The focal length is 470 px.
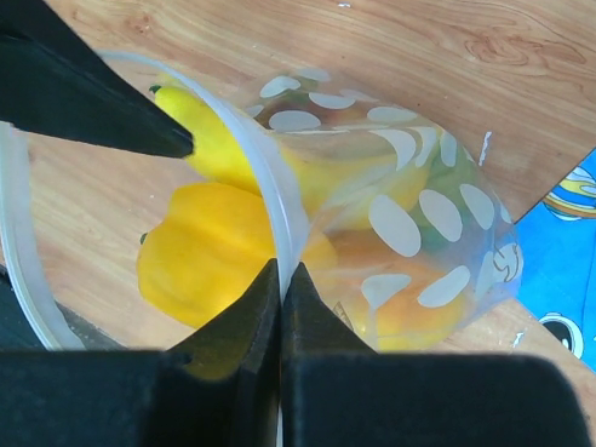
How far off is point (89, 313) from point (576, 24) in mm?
472

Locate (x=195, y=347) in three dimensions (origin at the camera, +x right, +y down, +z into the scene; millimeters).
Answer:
(-18, 21, 82)

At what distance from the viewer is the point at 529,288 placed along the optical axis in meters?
0.34

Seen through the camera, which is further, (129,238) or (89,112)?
(129,238)

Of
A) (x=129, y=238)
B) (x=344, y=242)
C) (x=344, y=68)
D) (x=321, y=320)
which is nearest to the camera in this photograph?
(x=321, y=320)

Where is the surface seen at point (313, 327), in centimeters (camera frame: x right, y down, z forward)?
(0.3, 2.0, 9.2)

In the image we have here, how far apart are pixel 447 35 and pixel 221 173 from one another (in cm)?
23.6

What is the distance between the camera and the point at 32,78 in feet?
0.46

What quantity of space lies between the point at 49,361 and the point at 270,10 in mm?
396

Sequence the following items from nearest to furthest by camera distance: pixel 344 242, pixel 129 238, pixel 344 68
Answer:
pixel 344 242 < pixel 344 68 < pixel 129 238

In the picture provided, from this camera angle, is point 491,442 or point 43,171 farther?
point 43,171

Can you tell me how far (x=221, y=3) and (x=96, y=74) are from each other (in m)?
0.29

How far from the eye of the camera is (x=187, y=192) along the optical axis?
211 millimetres

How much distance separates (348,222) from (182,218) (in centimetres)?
7.3

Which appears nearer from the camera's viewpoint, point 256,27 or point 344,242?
point 344,242

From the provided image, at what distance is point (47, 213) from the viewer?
458mm

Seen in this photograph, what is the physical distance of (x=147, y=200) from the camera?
42.6 cm

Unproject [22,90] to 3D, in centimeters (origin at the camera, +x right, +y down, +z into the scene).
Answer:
(-8.6, -4.1, 14.6)

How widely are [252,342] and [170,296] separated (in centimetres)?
12.6

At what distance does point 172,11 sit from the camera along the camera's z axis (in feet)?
1.34

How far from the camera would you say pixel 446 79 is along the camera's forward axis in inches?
13.70

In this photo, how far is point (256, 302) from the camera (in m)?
0.11

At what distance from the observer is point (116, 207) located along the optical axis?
1.429 feet
